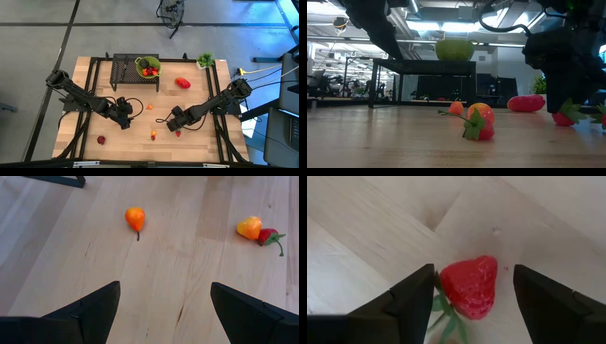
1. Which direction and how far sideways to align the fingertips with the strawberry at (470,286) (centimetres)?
0.4 cm left
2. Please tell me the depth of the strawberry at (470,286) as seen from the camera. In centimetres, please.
about 9.7 cm
